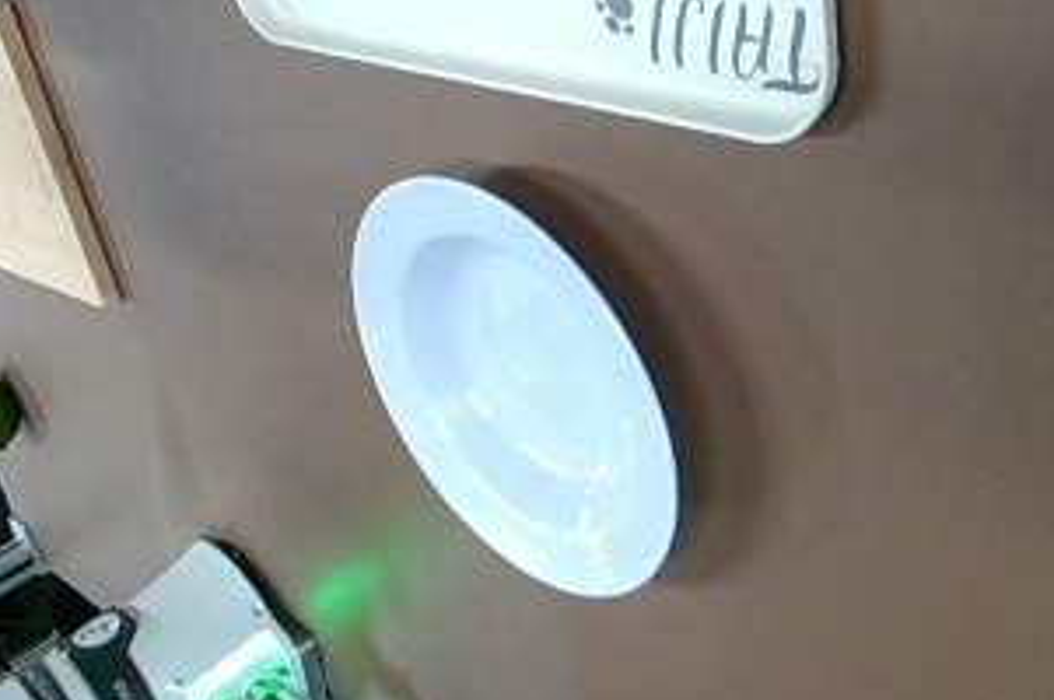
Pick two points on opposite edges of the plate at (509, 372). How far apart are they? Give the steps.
Real span: about 21.5 cm
Edges: (395, 188), (635, 587)
Span in pixels = sqrt((635 - 395)^2 + (587 - 188)^2) = 466 px
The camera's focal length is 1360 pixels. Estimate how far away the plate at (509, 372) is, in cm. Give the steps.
Distance = focal length * real span / span in pixels = 1360 * 21.5 / 466 = 62.7 cm
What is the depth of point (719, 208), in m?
0.531
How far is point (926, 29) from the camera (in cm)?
43.1
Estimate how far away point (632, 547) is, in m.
0.621
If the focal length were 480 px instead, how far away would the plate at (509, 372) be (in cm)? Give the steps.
Distance = focal length * real span / span in pixels = 480 * 21.5 / 466 = 22.1 cm
